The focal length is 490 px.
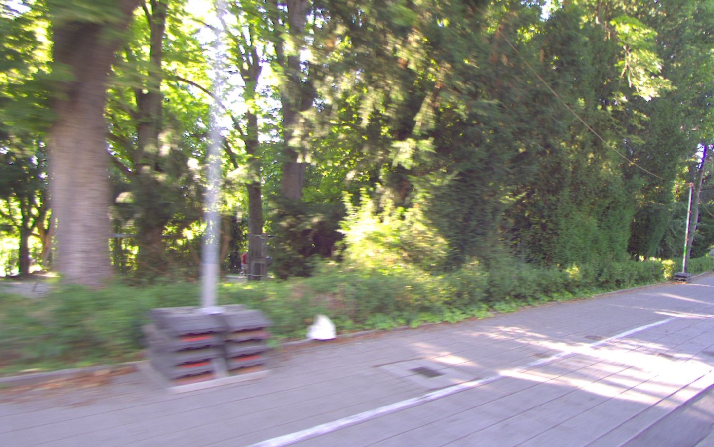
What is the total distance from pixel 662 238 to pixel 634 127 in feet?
25.7

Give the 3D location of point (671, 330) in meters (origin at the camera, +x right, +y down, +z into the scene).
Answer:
(4.95, 1.63, 7.66)

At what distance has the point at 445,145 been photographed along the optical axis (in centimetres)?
893

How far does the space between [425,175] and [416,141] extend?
0.77 m

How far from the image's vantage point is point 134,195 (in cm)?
916

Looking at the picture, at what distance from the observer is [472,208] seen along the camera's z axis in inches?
359

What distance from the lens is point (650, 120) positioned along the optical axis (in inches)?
555

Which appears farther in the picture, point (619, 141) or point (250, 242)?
point (250, 242)

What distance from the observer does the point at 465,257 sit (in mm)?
9292

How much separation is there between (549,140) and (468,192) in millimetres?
3083

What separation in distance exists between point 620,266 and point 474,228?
5978 millimetres

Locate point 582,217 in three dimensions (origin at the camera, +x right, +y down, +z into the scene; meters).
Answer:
(5.76, -0.14, 12.54)

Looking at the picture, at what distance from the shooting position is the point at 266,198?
12.4 metres

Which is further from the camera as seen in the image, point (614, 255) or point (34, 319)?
point (614, 255)

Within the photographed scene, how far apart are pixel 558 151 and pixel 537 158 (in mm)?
1889

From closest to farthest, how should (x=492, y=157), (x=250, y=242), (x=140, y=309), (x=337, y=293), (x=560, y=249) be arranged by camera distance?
(x=140, y=309)
(x=337, y=293)
(x=492, y=157)
(x=560, y=249)
(x=250, y=242)

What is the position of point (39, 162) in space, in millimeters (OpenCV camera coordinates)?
(-20694, -3832, 32084)

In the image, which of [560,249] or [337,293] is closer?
[337,293]

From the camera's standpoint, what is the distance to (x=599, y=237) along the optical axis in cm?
1342

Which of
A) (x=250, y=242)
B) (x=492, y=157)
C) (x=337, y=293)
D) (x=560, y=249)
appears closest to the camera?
(x=337, y=293)

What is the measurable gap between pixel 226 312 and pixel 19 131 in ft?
10.6

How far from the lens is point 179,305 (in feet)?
14.9

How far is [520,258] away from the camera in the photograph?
1047 centimetres
